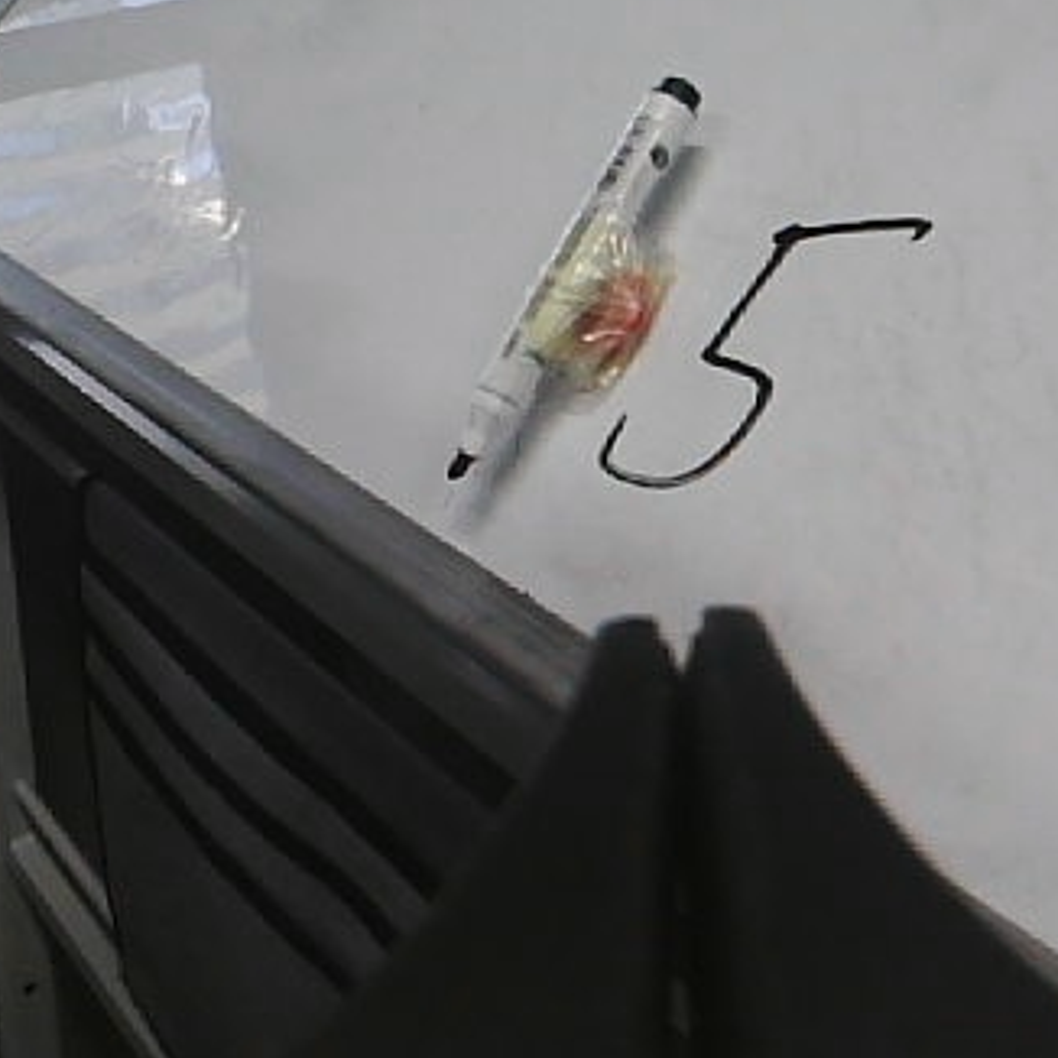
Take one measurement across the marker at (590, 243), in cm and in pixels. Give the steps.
Physical size ~ 13.6 cm
Endpoints: (454, 477), (685, 82)
Size in pixels = sqrt((685 - 454)**2 + (477 - 82)**2) = 458 px
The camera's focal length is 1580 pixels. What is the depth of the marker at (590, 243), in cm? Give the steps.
Depth = focal length * physical size / size in pixels = 1580 * 13.6 / 458 = 46.9 cm
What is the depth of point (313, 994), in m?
0.570
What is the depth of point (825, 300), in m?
0.418
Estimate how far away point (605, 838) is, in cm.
8.2
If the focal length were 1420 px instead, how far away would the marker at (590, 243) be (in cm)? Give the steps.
Depth = focal length * physical size / size in pixels = 1420 * 13.6 / 458 = 42.2 cm
